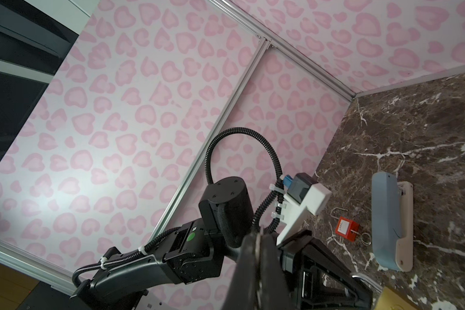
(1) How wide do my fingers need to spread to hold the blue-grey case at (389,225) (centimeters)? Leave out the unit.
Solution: 7.0
